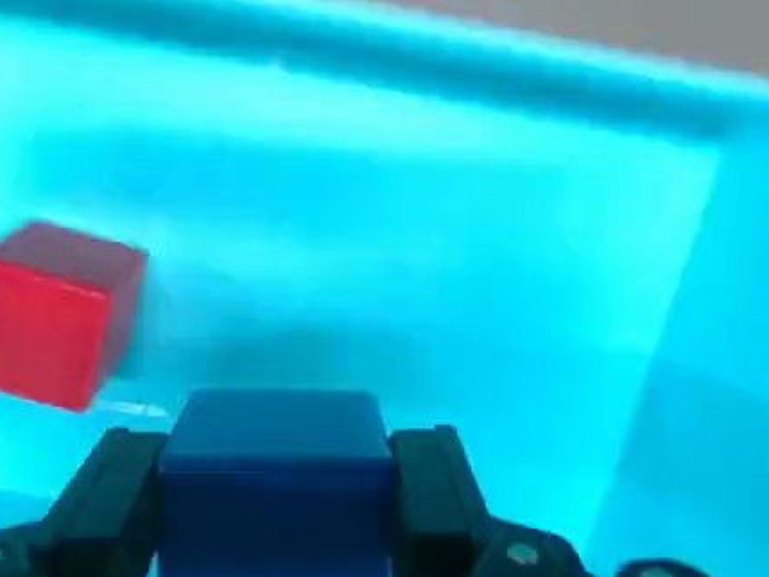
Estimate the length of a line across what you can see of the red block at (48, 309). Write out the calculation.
True size ≈ 6.4 cm
Endpoints: (26, 396), (69, 230)
Size in the image = √((69 - 26)² + (396 - 230)²) = 171 px
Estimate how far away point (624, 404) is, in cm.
30.4
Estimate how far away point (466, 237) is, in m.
0.28
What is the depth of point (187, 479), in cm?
12.4
